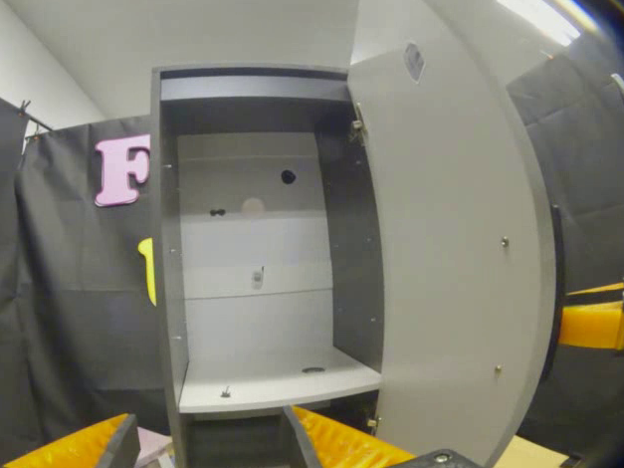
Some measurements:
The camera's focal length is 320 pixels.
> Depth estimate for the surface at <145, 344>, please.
91 cm.
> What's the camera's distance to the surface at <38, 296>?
83 cm.
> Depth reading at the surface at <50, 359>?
78 cm.
